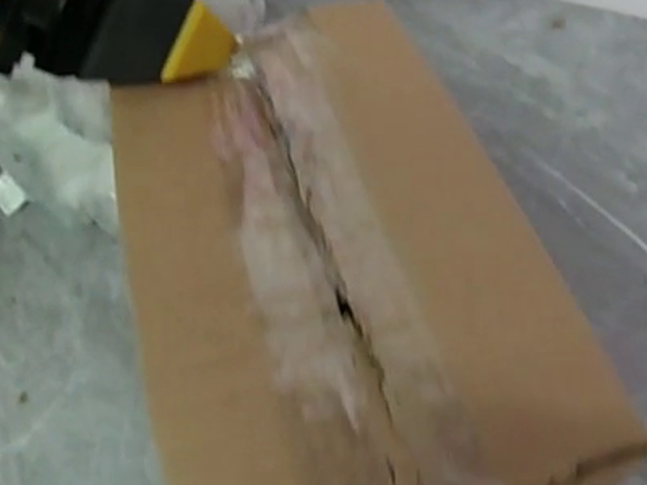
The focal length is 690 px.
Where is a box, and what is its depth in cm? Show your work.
Location: (373, 357)
Endpoints: (147, 393), (534, 235)
Size in pixels = √((534 − 147)² + (393 − 235)²) = 418 px
Real size ≈ 13.5 cm
Distance from the camera = focal length × real size / size in pixels = 690 × 13.5 / 418 = 22.3 cm
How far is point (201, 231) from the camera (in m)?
0.225
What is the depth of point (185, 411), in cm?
19.5
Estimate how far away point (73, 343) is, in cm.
36.9
